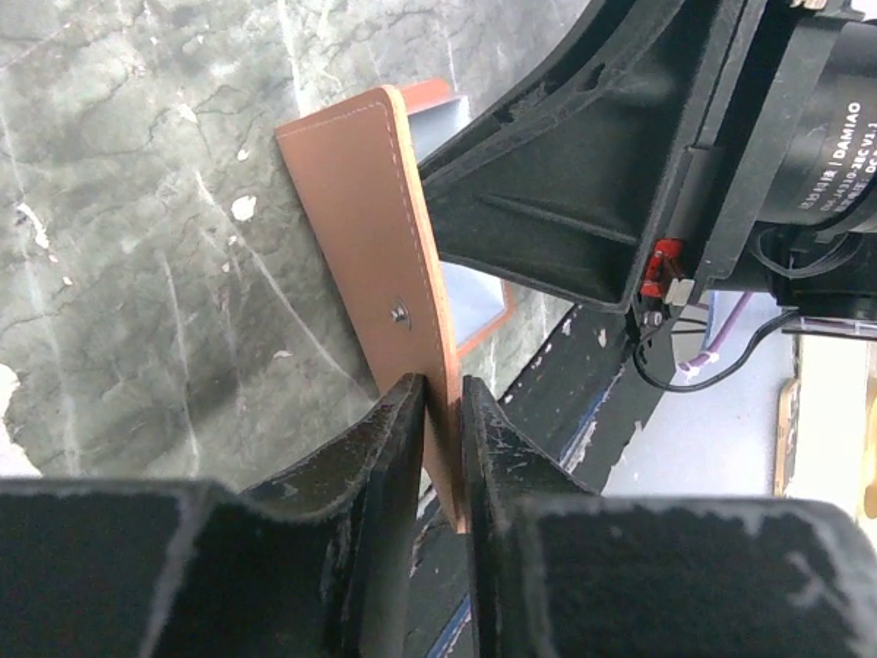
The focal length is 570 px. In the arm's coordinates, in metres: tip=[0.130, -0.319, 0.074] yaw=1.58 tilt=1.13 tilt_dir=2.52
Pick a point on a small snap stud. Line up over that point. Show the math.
Small snap stud: pixel (398, 313)
Spot straight below the gripper: (317, 370)
Gap right in the image ≈ -0.014 m, ignoring height (the point only appears right of the landing spot because of the viewpoint)
Gap up in the image ≈ 0.021 m
Image right, in the arm's axes = (cos(yaw), sin(yaw)) = (cos(1.58), sin(1.58)) = (-0.009, 1.000)
Image up, in the arm's axes = (-sin(yaw), cos(yaw)) = (-1.000, -0.009)
Move = gap right × image right + gap up × image up = -0.014 × (-0.009, 1.000) + 0.021 × (-1.000, -0.009) = (-0.021, -0.014) m
Goal = tip + move = (0.130, -0.319) + (-0.021, -0.014) = (0.109, -0.333) m
Distance to move = √((-0.021)² + (-0.014)²) = 0.025 m
Lined up already (within 0.02 m)? 0.025 ≥ 0.02, so no
